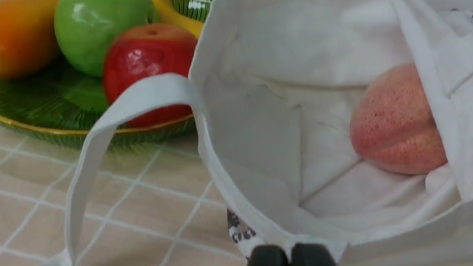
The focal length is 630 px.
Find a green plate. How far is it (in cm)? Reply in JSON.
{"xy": [26, 106], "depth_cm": 49.3}
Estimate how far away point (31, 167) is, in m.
0.440
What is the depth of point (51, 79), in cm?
52.1
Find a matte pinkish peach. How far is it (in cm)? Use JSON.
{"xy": [398, 120], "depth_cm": 40.2}
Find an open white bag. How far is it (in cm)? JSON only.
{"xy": [438, 255], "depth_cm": 32.3}
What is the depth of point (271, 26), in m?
0.452
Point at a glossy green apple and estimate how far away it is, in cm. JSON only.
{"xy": [102, 21], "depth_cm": 48.0}
